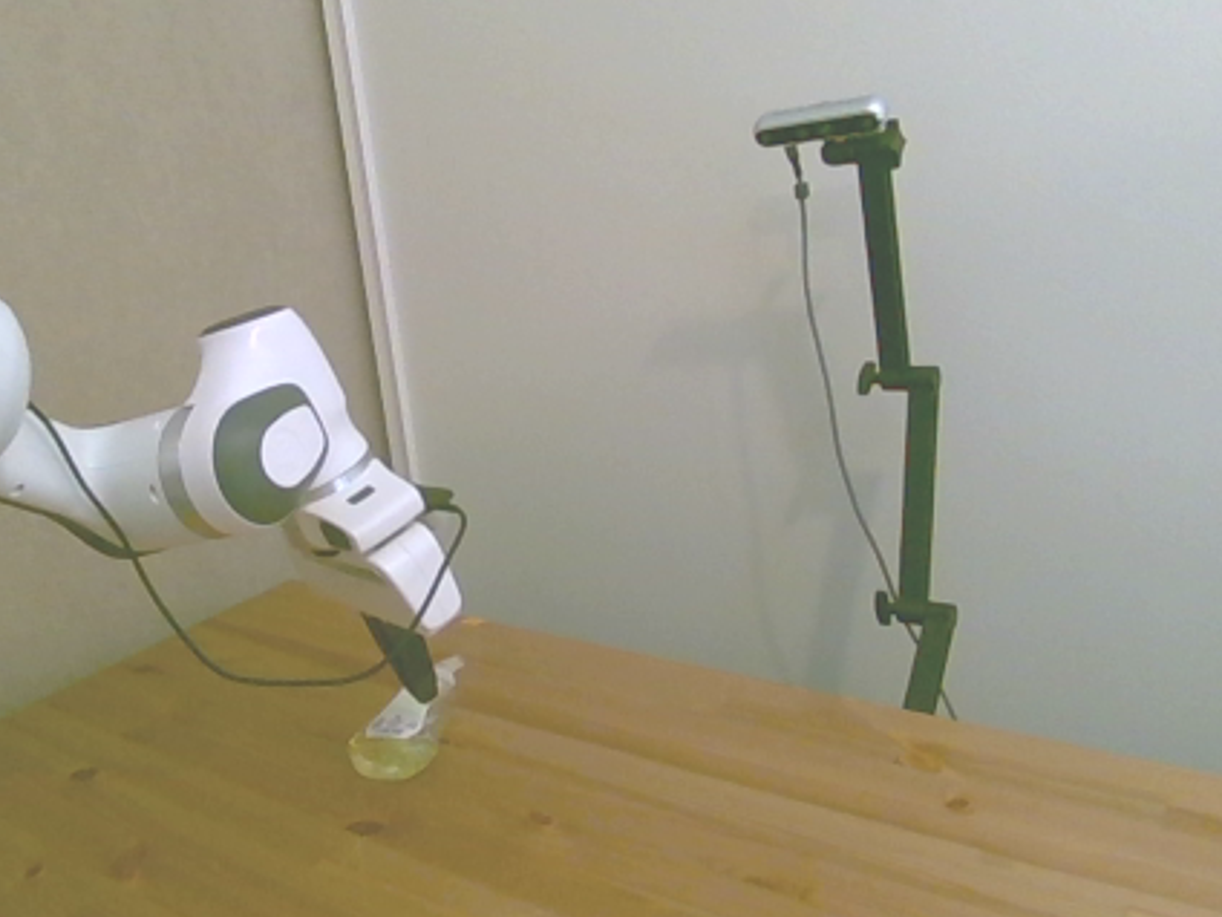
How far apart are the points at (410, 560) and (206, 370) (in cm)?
19.5
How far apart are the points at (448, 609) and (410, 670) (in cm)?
11.3
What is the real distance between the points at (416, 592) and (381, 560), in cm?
3.4
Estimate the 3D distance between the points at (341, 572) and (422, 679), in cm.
11.4
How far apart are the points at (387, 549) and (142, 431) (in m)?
0.188
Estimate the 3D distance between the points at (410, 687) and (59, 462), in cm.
34.2
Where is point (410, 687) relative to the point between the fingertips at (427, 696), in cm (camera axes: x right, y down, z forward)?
-1.4, -1.0, -1.2
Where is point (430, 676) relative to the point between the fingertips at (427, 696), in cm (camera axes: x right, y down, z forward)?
0.3, -1.9, -1.3
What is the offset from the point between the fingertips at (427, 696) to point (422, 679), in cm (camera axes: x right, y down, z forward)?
-0.4, -1.8, -1.8
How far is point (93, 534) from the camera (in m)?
0.786
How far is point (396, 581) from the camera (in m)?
0.802
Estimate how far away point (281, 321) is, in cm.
80.4
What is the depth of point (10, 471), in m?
0.705
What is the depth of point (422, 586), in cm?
81.1
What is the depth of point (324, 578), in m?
0.929
